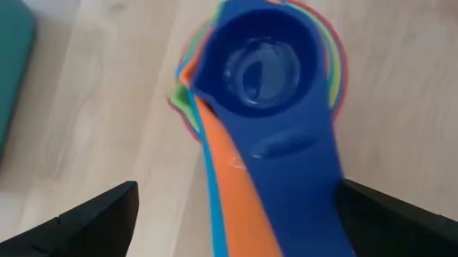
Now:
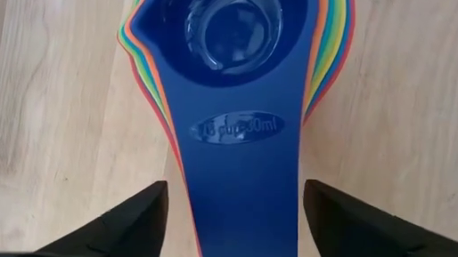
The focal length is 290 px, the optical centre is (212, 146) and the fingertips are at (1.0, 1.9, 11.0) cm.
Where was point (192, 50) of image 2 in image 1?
[231, 90]
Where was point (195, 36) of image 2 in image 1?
[233, 79]
